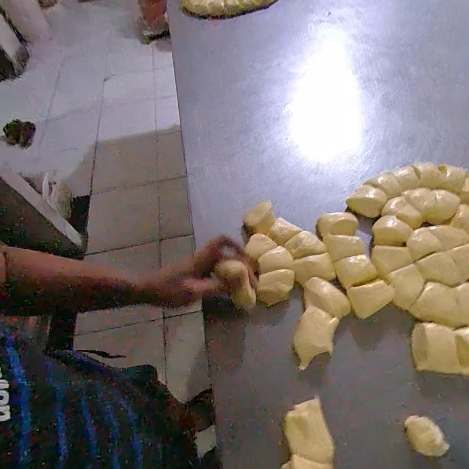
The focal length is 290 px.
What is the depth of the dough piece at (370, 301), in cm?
36.5
